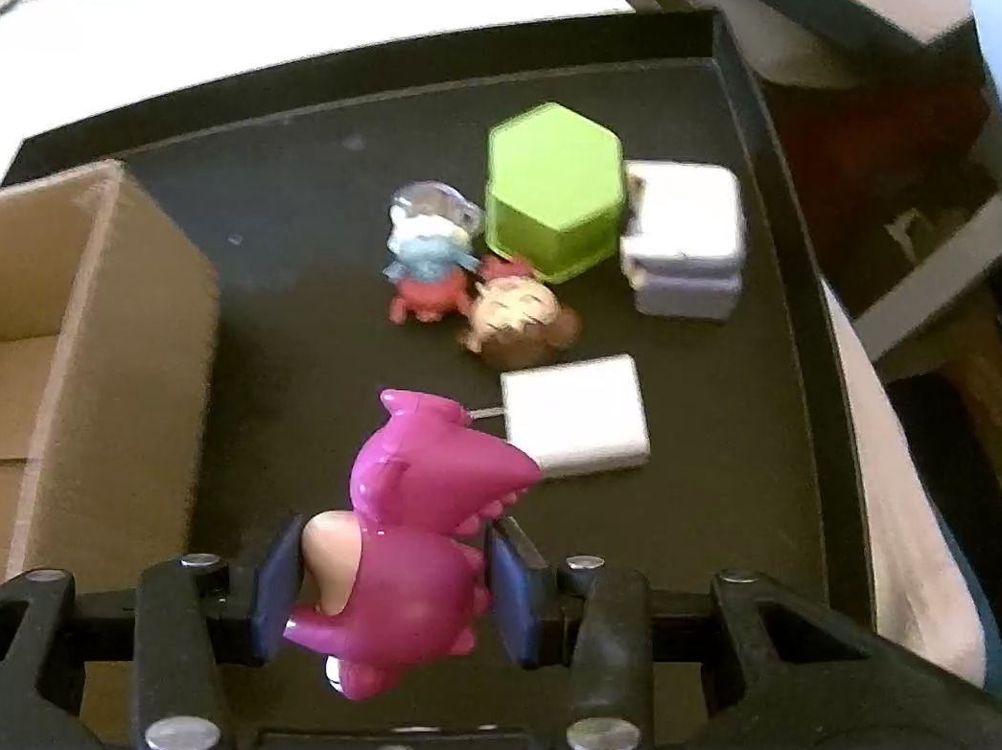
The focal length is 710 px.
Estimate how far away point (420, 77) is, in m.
0.335
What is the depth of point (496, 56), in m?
0.319
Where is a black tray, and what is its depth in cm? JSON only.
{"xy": [281, 169], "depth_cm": 34.2}
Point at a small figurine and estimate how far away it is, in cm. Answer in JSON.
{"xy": [399, 588], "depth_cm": 11.7}
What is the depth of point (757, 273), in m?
0.251
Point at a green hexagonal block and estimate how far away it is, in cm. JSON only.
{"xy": [553, 165], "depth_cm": 23.6}
